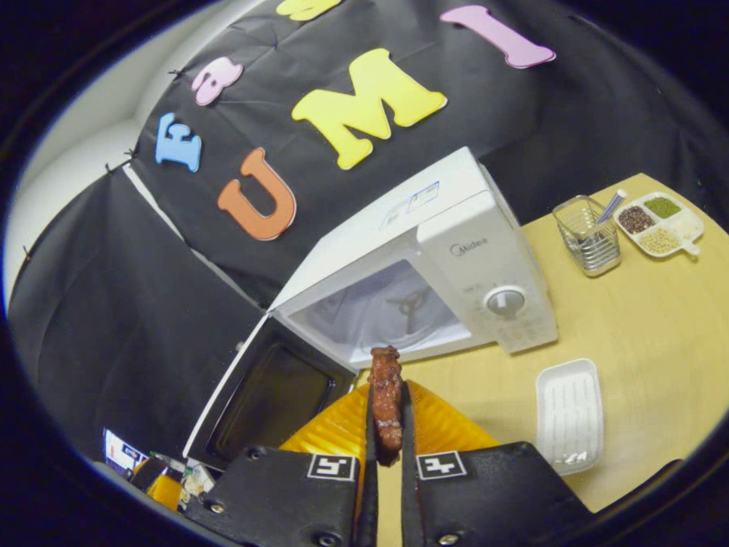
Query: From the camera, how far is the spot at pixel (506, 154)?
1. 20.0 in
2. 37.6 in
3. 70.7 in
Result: 1
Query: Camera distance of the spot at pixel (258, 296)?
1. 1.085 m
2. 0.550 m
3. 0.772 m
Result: 1
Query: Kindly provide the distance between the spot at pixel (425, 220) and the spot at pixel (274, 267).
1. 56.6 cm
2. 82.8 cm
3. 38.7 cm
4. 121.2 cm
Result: 2
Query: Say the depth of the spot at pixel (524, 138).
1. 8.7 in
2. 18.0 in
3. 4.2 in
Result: 2
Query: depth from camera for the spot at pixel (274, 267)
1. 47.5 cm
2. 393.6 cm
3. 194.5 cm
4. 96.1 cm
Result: 4
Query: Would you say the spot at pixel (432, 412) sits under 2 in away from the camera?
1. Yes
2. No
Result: 2
